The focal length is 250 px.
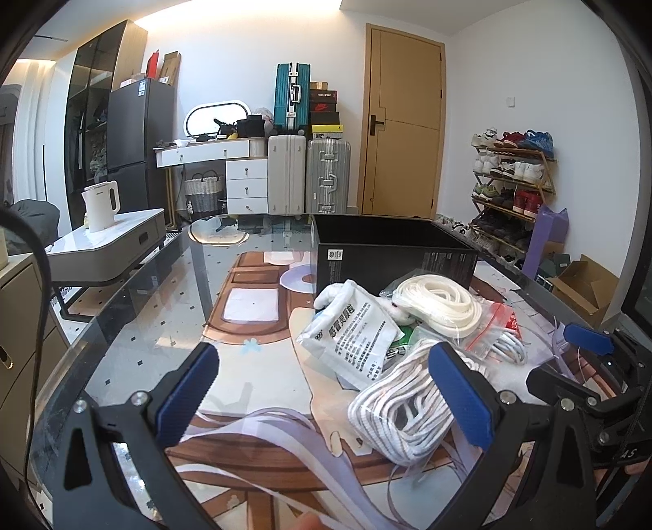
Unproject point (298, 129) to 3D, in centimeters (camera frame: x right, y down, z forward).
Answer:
(-20.9, -112.5, 175.7)

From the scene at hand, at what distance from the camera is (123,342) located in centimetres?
17.9

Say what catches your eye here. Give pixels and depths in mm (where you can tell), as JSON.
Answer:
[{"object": "glass table", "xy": [134, 326]}, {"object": "open black box", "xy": [391, 252], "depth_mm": 224}, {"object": "white kettle", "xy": [102, 206]}, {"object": "white sachet pack", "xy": [350, 338], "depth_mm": 170}]

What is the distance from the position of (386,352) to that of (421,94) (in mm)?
2828

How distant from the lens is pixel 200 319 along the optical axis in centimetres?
22.8

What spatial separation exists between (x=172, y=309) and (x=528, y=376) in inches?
13.70

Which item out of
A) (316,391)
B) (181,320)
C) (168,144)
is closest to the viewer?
(316,391)

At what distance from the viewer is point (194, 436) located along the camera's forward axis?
115 mm

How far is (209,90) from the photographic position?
1.756m

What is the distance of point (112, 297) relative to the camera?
239 millimetres

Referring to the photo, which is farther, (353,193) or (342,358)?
(353,193)

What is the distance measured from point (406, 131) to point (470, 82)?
0.902m

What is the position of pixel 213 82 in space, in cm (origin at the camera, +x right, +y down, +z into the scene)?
(-107.4, -182.0, 172.0)

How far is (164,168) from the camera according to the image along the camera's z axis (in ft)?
5.901

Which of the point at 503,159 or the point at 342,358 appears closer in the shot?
the point at 342,358

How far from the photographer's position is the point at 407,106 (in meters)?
2.066

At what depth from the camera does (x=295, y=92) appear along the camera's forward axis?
1588 millimetres

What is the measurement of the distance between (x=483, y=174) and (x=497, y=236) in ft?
1.543
